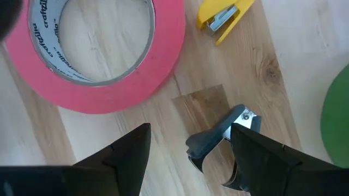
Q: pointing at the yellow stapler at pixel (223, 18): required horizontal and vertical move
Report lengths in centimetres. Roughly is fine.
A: right by 2, up by 7
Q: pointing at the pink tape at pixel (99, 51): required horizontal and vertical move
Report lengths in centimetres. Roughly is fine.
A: left by 7, up by 4
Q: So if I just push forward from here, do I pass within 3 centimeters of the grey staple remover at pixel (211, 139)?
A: yes
